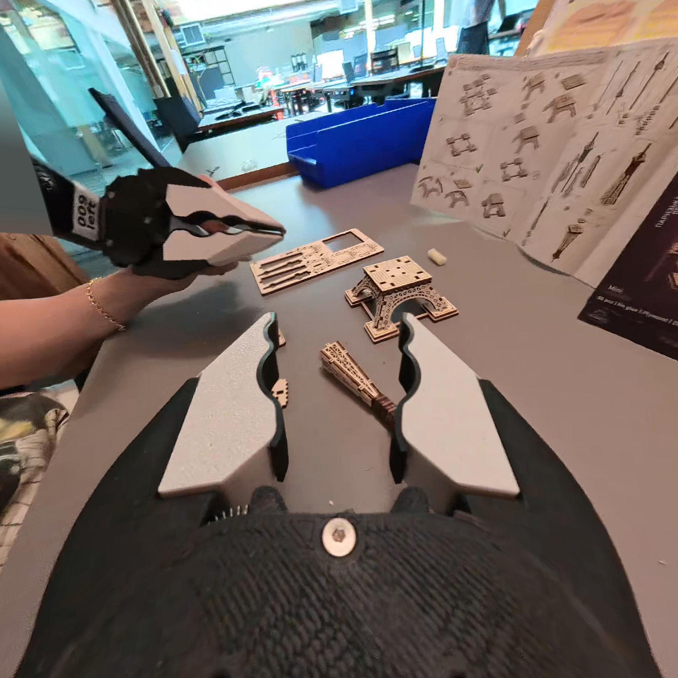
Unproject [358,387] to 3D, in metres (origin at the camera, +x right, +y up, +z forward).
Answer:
(0.014, -0.035, 0.202)

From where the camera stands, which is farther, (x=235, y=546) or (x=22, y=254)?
(x=22, y=254)

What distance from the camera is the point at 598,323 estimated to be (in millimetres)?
224

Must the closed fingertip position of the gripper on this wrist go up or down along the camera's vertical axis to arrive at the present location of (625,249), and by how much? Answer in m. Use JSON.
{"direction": "up", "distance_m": 0.053}

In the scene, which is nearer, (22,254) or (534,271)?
(534,271)

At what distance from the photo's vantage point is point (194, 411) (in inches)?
3.08

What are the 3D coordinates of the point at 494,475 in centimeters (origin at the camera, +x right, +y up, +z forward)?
(3.5, -3.0, 6.3)

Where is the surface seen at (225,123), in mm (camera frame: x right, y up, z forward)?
(-961, 1827, 2407)

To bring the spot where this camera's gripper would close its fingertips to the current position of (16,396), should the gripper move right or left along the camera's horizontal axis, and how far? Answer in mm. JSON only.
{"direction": "left", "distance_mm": 322}

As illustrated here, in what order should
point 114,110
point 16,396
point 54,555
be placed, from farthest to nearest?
1. point 114,110
2. point 16,396
3. point 54,555

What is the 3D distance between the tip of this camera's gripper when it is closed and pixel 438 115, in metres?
0.366

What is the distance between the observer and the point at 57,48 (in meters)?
3.836

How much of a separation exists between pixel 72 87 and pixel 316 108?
347.7 cm

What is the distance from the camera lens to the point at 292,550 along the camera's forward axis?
4.8 centimetres

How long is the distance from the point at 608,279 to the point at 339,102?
523.3cm

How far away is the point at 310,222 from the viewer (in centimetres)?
48.4

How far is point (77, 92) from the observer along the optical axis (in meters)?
3.998

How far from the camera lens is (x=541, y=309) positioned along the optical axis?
0.248 meters

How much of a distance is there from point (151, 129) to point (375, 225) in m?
6.188

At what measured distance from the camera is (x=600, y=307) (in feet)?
0.727

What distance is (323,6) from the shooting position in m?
4.789

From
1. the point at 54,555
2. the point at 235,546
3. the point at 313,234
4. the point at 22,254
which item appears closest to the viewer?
the point at 235,546

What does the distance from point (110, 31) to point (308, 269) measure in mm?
7194

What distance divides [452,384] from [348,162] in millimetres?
625

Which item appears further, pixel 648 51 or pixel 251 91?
pixel 251 91

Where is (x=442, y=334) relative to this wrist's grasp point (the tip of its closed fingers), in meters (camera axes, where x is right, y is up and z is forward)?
(0.090, -0.011, 0.093)

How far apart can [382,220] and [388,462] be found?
0.377 metres
